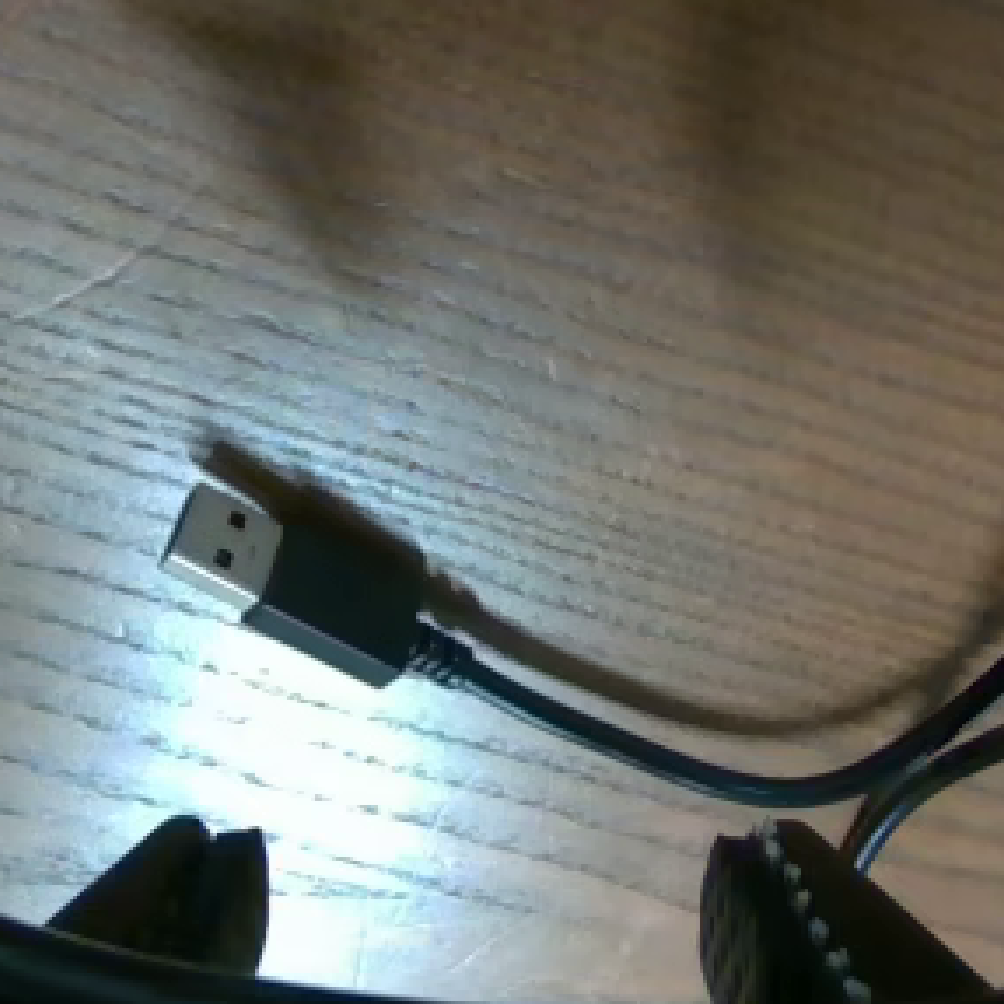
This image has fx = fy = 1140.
Please tell me the depth of the small USB plug at (327,589) as seen from the camera.
Options: 5.7 inches | 13.0 inches | 8.6 inches | 19.5 inches
Answer: 5.7 inches
I'm curious how wide the small USB plug at (327,589) is.
Answer: 0.6 inches
I need the length of the small USB plug at (327,589).
Options: 2.0 inches | 1.4 inches
Answer: 1.4 inches
